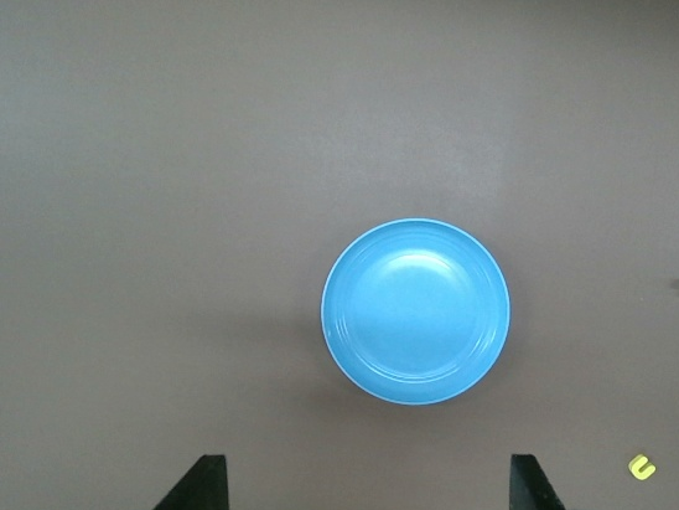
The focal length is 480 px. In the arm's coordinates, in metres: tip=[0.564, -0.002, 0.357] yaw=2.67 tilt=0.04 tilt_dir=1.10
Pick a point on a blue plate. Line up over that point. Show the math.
Blue plate: pixel (414, 297)
Going straight down, the gripper lands at: (391, 298)
Error right in the picture ~ 0.024 m
Error up in the picture ~ 0.001 m
Picture right, in the arm's axes = (cos(yaw), sin(yaw)) = (cos(2.67), sin(2.67)) = (-0.891, 0.454)
Picture up, in the arm's axes = (-sin(yaw), cos(yaw)) = (-0.454, -0.891)
Move = error right * picture right + error up * picture up = 0.024 * (-0.891, 0.454) + 0.001 * (-0.454, -0.891) = (-0.022, 0.010) m
New position = tip + move = (0.564, -0.002) + (-0.022, 0.010) = (0.542, 0.008) m
Distance to move = sqrt((-0.022)**2 + 0.010**2) = 0.024 m
Lined up already (within 0.02 m)? 0.024 >= 0.02, so no
